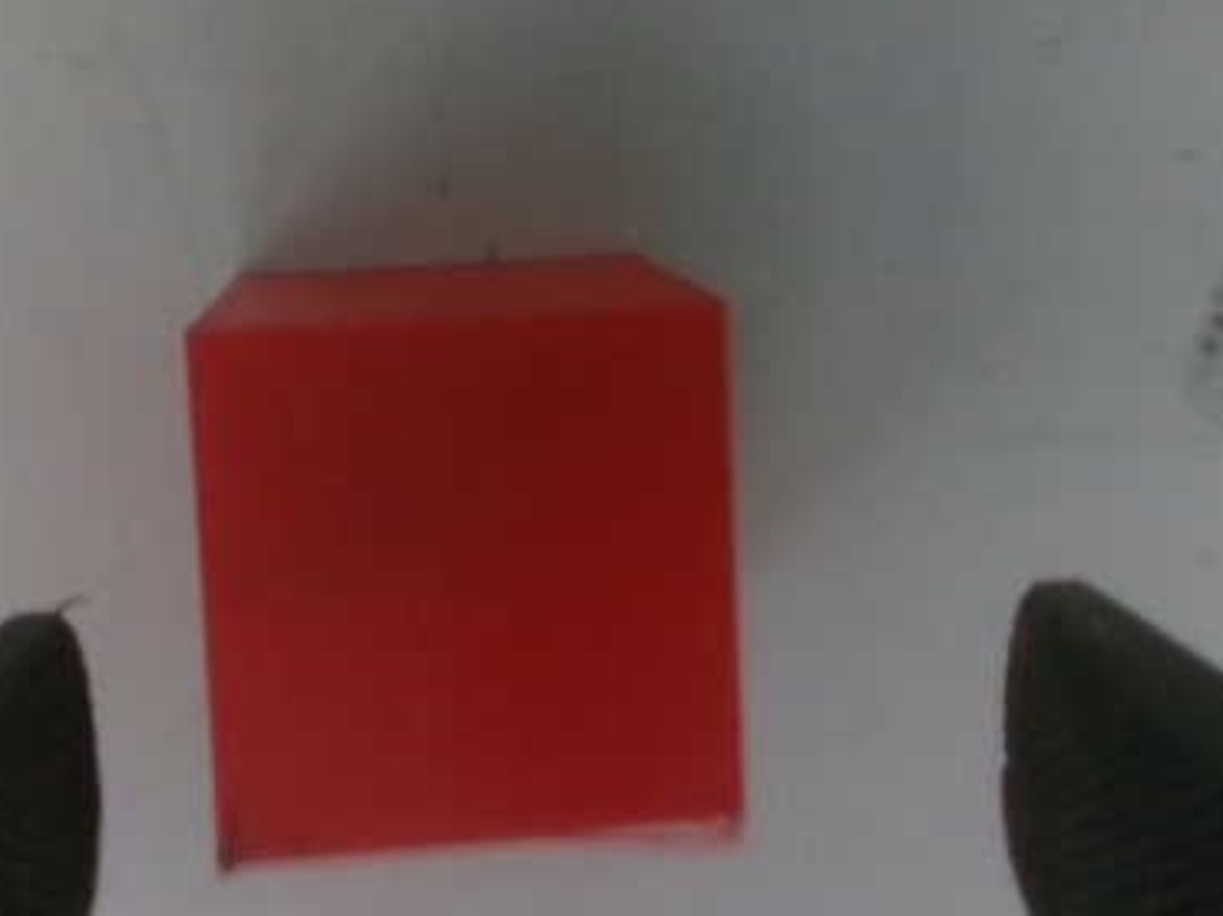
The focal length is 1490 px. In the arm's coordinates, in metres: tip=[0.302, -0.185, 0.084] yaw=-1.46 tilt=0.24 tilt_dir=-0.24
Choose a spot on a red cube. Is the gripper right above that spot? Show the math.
Red cube: at (457, 557)
Where the gripper would land: (553, 636)
Error right in the picture ≈ -0.008 m
Error up in the picture ≈ 0.007 m
Picture right, in the arm's axes = (cos(yaw), sin(yaw)) = (cos(-1.46), sin(-1.46)) = (0.111, -0.994)
Picture up, in the arm's axes = (-sin(yaw), cos(yaw)) = (0.994, 0.111)
Move = error right · picture right + error up · picture up = -0.008 · (0.111, -0.994) + 0.007 · (0.994, 0.111) = (0.006, 0.009) m
New position = tip + move = (0.302, -0.185) + (0.006, 0.009) = (0.308, -0.176) m
Distance to move = √(0.006² + 0.009²) = 0.011 m
Lined up (within 0.02 m)? 0.011 < 0.02, so yes
